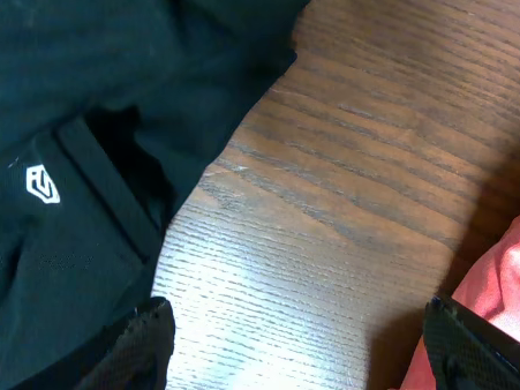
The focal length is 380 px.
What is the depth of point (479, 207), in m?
0.22
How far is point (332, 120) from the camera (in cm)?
20.5
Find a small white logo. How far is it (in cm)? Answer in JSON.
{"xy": [39, 184], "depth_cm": 16.5}
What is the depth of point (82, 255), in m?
0.17
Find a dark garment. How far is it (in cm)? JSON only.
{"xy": [102, 73], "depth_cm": 18.8}
